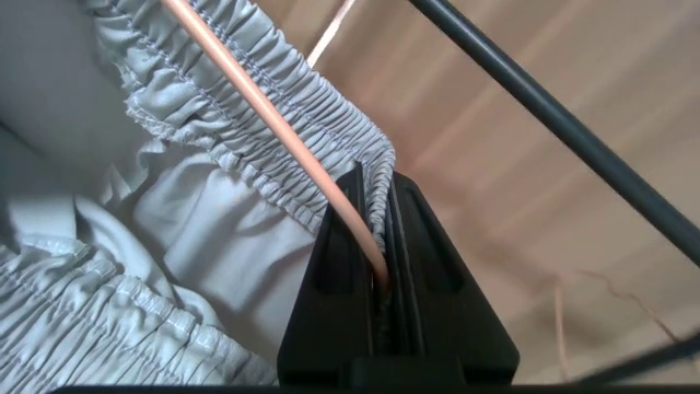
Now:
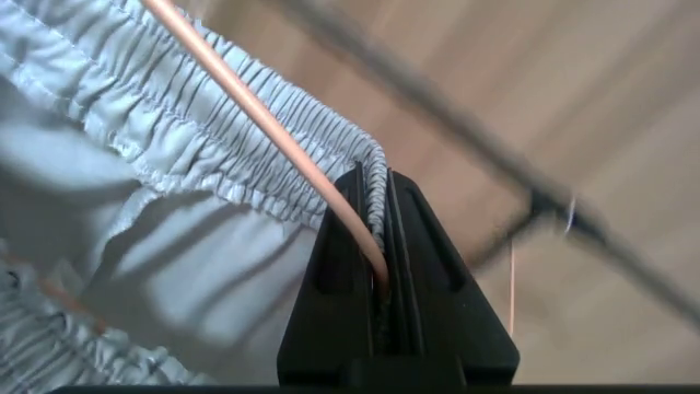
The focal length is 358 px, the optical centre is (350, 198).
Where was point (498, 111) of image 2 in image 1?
[654, 176]
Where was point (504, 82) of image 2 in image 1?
[671, 145]
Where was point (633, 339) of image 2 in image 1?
out of view
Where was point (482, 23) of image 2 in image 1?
[656, 77]
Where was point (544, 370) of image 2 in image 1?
out of view
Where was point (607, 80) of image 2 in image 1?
out of view
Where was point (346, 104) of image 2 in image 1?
[469, 145]
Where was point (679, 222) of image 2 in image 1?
out of view
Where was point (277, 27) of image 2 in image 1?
[409, 59]
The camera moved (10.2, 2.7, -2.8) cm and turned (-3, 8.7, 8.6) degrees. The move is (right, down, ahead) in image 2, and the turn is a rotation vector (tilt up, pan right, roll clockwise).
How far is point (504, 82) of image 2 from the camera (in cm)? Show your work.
In image 1: (671, 145)
Lens distortion: small
With the camera's turn undone = (671, 145) rotated by (3, -8.7, -8.6) degrees = (576, 93)
Shift in x = 576 - 504 = 72 px
Pixels from centre = 576 - 350 = 226 px
Depth = (focal length * move right - pixels from centre * move ahead) / shift = (358 * 10.2 - 226 * (-2.8)) / 72 = (3651.6 - (-632.8)) / 72 = 4284.4 / 72 = 59.5 cm
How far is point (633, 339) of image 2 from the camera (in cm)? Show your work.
In image 1: out of view, so can't triangulate
Depth by eye ≈ 75.3 cm
